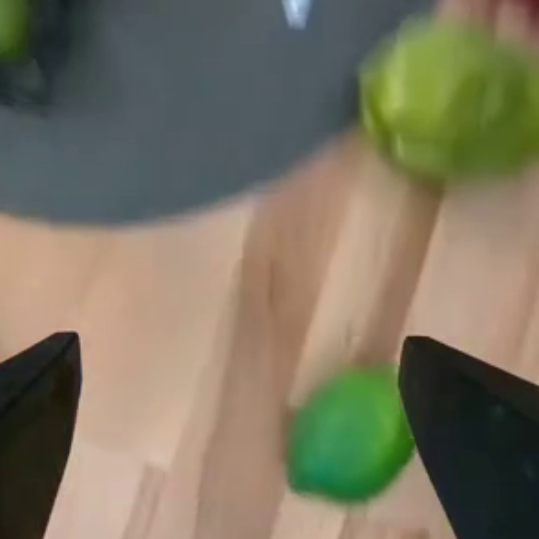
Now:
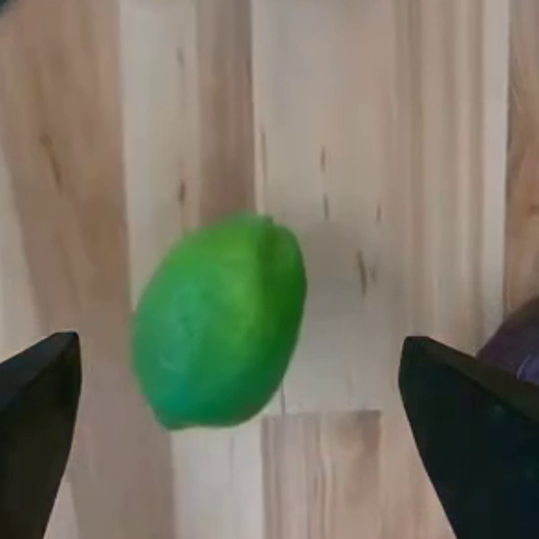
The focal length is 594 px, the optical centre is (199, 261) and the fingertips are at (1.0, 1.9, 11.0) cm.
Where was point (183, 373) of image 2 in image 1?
[329, 457]
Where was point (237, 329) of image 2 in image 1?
[378, 442]
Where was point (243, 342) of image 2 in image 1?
[378, 453]
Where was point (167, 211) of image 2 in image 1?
[335, 346]
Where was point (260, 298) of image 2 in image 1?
[401, 431]
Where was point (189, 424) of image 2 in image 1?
[316, 490]
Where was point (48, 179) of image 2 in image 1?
[264, 299]
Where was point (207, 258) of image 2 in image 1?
[372, 392]
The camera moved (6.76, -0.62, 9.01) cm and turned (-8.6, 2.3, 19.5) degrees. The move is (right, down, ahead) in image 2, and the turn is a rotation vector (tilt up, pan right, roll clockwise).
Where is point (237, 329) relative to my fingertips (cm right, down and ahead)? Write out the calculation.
Match in image 1: (378, 442)
Lens distortion: small
Without the rotation = (378, 442) rotated by (8.6, -2.3, -19.5) degrees = (382, 286)
Disparity in x = 382 − 237 = 145 px
Pixels from centre = 382 − 199 = 183 px
Depth = (focal length × move right − pixels from centre × move ahead) ÷ disparity = (594 × 6.76 − 183 × 9.01) ÷ 145 = (4015.44 − 1648.83) ÷ 145 = 2366.61 ÷ 145 = 16.3 cm
Right of the camera = (x − centre x) × depth ÷ focal length = (237 − 199) × 16.3 ÷ 594 = 1.0 cm
Down from the camera = (y − centre y) × depth ÷ focal length = (329 − 261) × 16.3 ÷ 594 = 1.9 cm
From the fingertips = (right, down, depth) − fingertips = (1.0, 1.9, 16.3) − (1.0, 1.9, 11.0) = (0.0, 0.0, 5.3) cm
Between the fingers? no
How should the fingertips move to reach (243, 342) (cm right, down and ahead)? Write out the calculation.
Match in image 1: (378, 453)
Lens distortion: small
Without the rotation = (378, 453) rotated by (8.6, -2.3, -19.5) degrees = (385, 295)
Disparity in x = 385 − 243 = 142 px
Pixels from centre = 385 − 199 = 186 px
Depth = (focal length × move right − pixels from centre × move ahead) ÷ disparity = (594 × 6.76 − 186 × 9.01) ÷ 142 = (4015.44 − 1675.86) ÷ 142 = 2339.58 ÷ 142 = 16.5 cm
Right of the camera = (x − centre x) × depth ÷ focal length = (243 − 199) × 16.5 ÷ 594 = 1.2 cm
Down from the camera = (y − centre y) × depth ÷ focal length = (342 − 261) × 16.5 ÷ 594 = 2.2 cm
From the fingertips = (right, down, depth) − fingertips = (1.2, 2.2, 16.5) − (1.0, 1.9, 11.0) = (0.2, 0.3, 5.5) cm
Between the fingers? no
